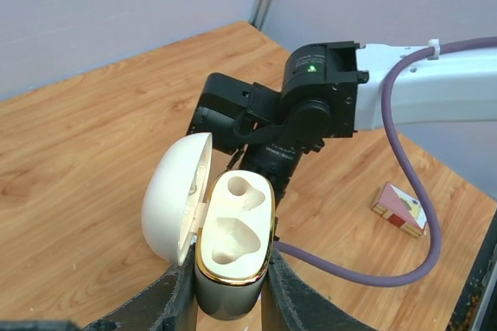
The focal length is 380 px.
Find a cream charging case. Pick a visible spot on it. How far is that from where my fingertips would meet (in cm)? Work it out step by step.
Where the fingertips would meet: pixel (231, 253), depth ≈ 14.9 cm
Cream charging case: pixel (221, 213), depth ≈ 11.9 cm
Ahead = object depth − fingertip depth = 11.9 − 14.9 = -3.0 cm
Right of the fingertips ≈ -0.3 cm
Down from the fingertips ≈ -1.6 cm
Distance = √(ahead² + right² + down²) = √((-3.0)² + (-0.3)² + (-1.6)²) = 3.4 cm
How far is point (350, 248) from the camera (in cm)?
57.7
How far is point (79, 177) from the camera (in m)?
0.520
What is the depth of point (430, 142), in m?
0.828
